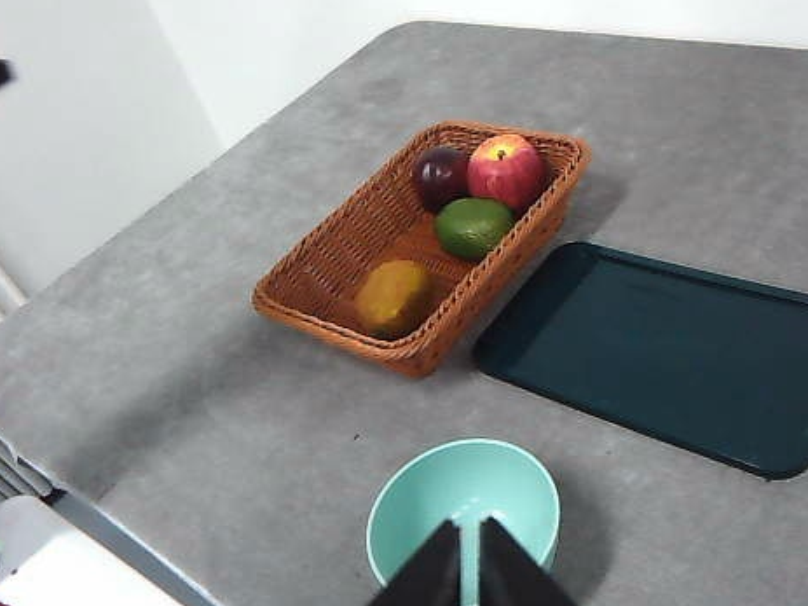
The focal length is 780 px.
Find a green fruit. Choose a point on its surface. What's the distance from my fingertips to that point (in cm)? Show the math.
Where the fingertips would meet: pixel (472, 545), depth ≈ 12.3 cm
Green fruit: pixel (473, 227), depth ≈ 67.1 cm
Ahead = object depth − fingertip depth = 67.1 − 12.3 = 54.8 cm
Right of the fingertips ≈ 0.6 cm
Down from the fingertips ≈ -13.9 cm
Straight-line distance = √(ahead² + right² + down²) = √(54.8² + 0.6² + (-13.9)²) = 56.5 cm
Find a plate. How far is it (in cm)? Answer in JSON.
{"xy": [674, 357], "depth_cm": 58.6}
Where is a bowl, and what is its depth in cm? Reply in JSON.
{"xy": [465, 505], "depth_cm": 52.2}
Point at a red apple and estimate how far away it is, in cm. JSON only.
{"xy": [505, 172], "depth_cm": 68.4}
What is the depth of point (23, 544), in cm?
62.1
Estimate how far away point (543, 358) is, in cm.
61.7
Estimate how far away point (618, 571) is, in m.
0.485
